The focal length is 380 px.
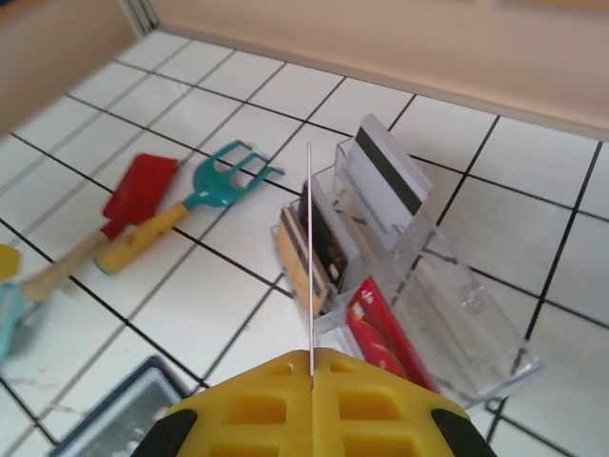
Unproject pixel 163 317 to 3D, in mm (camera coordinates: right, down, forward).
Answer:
(-129, 78, 343)

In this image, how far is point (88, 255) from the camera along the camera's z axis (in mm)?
375

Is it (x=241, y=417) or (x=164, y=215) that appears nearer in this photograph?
(x=241, y=417)

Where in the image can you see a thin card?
(309, 248)

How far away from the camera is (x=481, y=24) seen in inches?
15.56

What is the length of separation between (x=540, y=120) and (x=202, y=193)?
1.216ft

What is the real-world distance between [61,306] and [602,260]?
1.616 ft

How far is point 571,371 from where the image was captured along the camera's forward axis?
0.871 feet

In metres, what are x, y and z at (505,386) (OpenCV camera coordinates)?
(0.103, 0.078, 0.190)

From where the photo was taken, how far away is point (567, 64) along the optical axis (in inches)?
14.81

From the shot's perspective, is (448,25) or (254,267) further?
(448,25)

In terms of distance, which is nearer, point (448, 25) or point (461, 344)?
point (461, 344)

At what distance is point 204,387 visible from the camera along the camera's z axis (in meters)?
0.301

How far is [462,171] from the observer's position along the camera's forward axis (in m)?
0.381

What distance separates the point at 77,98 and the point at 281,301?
1.639 feet

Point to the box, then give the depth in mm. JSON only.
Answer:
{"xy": [457, 324], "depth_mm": 288}

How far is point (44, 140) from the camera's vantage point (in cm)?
53.3

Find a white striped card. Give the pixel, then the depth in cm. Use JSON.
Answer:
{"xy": [379, 181], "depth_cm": 26.8}

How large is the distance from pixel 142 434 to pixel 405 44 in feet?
1.610

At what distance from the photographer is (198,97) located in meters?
0.531
